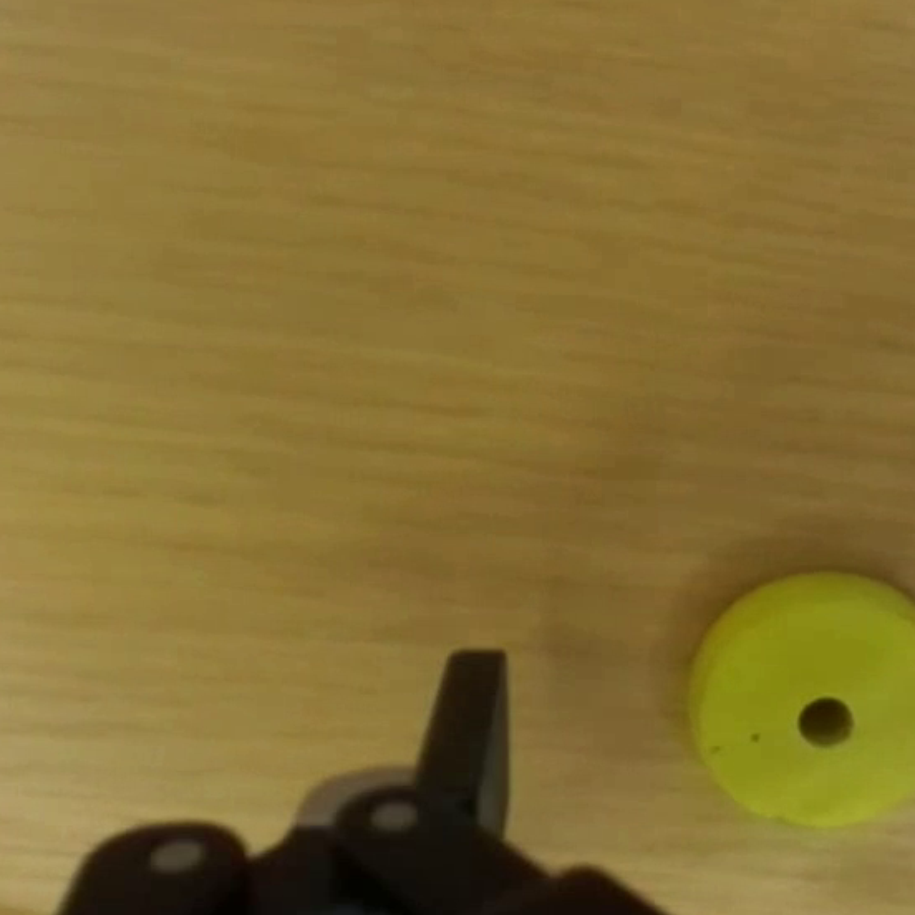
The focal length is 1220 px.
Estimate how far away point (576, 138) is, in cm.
14.6
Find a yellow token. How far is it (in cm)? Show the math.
Position in the image: (819, 672)
Endpoints: (823, 572), (823, 826)
Size in pixels = 826 - 572 = 254 px
True size ≈ 3.6 cm
Distance = focal length × true size / size in pixels = 1220 × 3.6 / 254 = 17.3 cm
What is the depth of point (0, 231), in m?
0.149
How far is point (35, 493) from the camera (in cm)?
16.2
